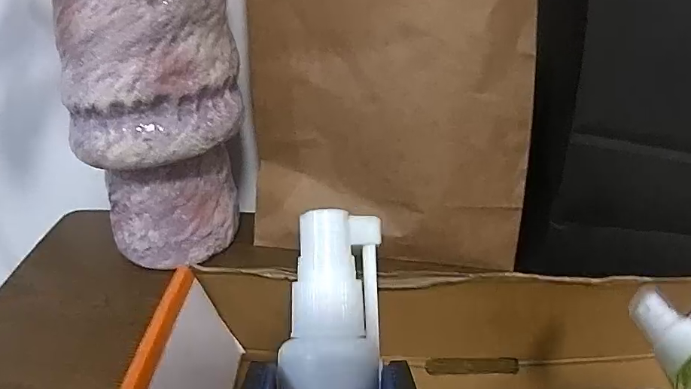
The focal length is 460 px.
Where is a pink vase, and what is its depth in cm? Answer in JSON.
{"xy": [143, 38], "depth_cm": 23.3}
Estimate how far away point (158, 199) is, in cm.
30.8
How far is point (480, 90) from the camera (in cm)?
28.0
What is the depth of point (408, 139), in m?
0.303
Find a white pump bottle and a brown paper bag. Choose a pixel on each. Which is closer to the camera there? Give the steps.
White pump bottle: pixel (331, 355), depth: about 10.6 cm
Brown paper bag: pixel (390, 15), depth: about 26.8 cm
Compare the depths: 10.6 < 26.8
Answer: white pump bottle
